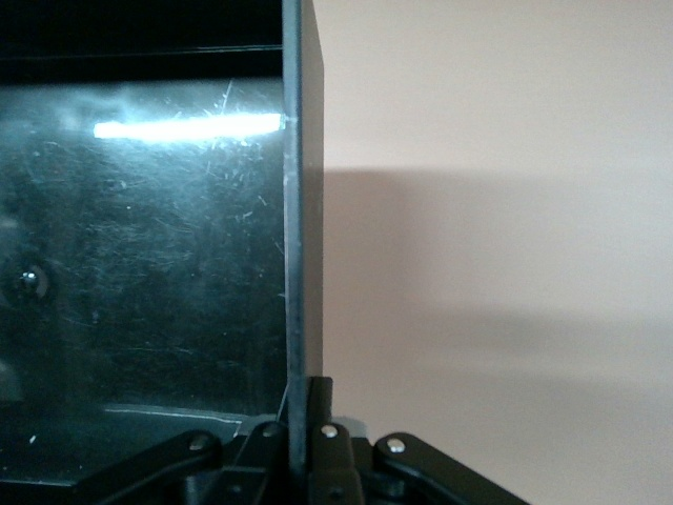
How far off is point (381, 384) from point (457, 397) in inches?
2.64

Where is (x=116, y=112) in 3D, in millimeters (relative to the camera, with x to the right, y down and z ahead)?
(-102, -65, 184)

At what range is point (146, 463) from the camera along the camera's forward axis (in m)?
0.102

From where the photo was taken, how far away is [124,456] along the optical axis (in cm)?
19.5

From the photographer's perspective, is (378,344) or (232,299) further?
(378,344)

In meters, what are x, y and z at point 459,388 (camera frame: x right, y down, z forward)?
(0.104, 0.117, 0.352)

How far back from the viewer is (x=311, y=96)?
0.396 ft

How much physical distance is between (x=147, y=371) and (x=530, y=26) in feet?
1.240

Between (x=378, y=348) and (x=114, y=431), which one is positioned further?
(x=378, y=348)

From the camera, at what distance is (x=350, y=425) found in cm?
35.6

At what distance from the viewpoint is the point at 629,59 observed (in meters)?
0.323

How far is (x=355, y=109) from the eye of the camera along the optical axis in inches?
14.18

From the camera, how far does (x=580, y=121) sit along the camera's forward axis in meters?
0.330

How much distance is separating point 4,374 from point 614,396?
0.418m

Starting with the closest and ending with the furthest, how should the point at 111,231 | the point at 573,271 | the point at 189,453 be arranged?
the point at 189,453 < the point at 111,231 < the point at 573,271

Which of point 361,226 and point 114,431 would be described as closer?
point 114,431

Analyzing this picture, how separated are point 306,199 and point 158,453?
0.255 feet

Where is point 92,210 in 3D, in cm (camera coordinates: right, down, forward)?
(-11.5, -2.0, 18.8)

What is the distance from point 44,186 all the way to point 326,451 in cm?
17.7

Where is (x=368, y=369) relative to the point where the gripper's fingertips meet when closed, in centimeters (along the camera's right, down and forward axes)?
(3.7, 4.4, 20.1)

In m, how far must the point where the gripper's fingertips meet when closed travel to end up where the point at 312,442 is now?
0.051

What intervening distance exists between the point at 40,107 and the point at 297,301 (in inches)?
6.75

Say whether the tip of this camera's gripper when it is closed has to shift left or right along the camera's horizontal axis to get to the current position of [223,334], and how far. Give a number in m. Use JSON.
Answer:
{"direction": "left", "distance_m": 0.043}

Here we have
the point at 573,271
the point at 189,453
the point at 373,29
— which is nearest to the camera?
the point at 189,453

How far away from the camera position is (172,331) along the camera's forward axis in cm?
19.2

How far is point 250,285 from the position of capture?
0.187 metres

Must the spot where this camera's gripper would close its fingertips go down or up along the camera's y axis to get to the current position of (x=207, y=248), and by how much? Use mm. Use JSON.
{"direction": "up", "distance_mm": 62}
